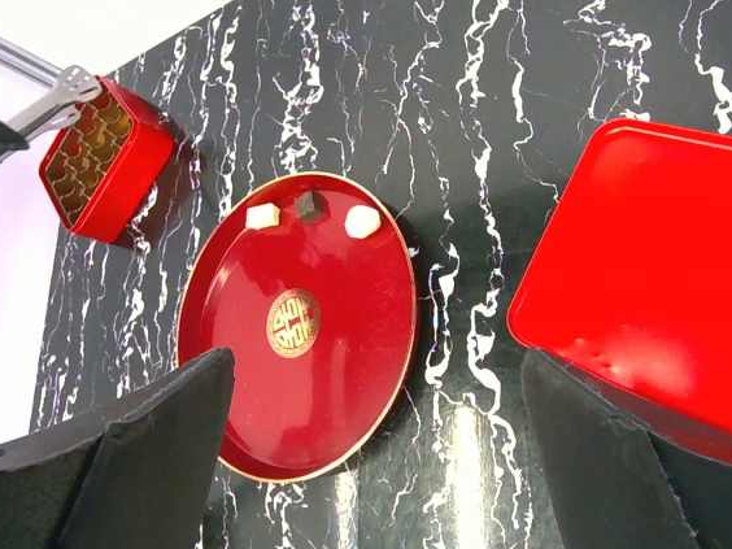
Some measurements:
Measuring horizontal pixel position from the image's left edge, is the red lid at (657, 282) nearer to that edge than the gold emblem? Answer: no
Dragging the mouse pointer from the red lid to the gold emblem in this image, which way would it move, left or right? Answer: left
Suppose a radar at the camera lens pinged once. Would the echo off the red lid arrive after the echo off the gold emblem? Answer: no
